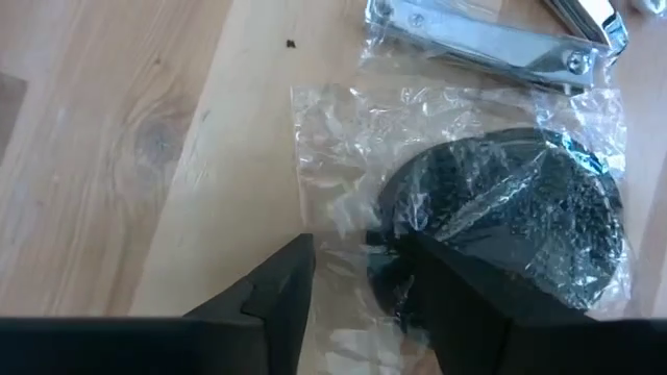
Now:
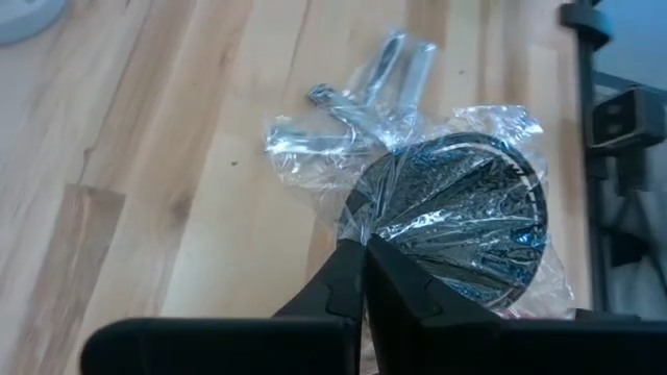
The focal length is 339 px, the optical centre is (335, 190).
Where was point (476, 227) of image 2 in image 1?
moved
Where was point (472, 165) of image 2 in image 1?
moved
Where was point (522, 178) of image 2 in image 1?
moved
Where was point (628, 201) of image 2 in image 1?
out of view
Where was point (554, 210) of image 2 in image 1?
out of view
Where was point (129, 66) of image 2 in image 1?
out of view
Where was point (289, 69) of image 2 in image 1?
out of view
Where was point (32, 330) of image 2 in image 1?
out of view
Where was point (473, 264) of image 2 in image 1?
moved
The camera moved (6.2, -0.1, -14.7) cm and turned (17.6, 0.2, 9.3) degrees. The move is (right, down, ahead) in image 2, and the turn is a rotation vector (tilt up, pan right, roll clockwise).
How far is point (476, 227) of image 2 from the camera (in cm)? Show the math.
In image 1: it moved, so can't triangulate
Estimated depth ≈ 12.2 cm
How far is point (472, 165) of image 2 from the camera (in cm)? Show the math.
In image 1: it moved, so can't triangulate
Estimated depth ≈ 12.5 cm
